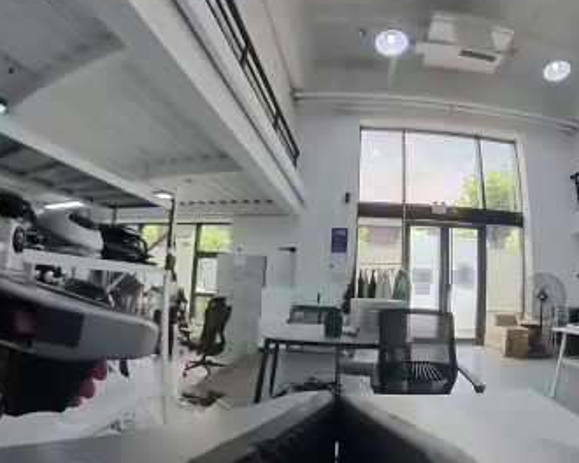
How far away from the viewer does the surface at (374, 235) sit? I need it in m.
About 5.091 meters.

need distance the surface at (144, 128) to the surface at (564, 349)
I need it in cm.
About 522.5 centimeters.

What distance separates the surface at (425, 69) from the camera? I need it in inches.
About 189.1 inches.

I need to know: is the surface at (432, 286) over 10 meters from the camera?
No.

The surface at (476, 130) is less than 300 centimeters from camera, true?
No.

